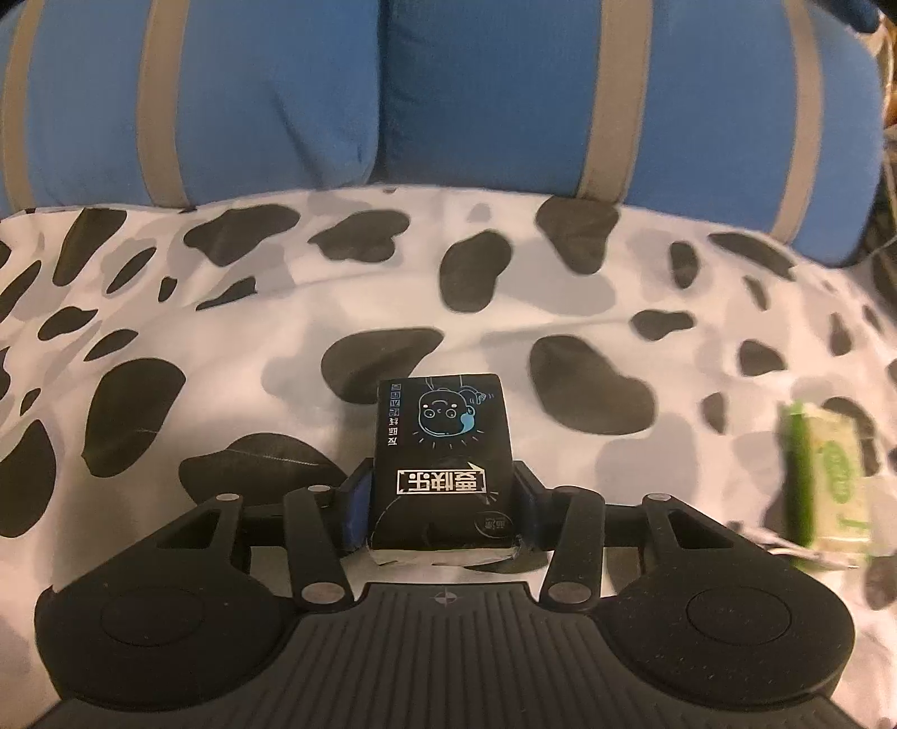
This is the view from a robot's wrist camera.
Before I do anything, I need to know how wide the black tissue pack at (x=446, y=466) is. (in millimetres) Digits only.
44
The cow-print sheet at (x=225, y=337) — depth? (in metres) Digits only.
0.196
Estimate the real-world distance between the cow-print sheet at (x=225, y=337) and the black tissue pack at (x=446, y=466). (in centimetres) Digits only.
14.2
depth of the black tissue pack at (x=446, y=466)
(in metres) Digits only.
0.129
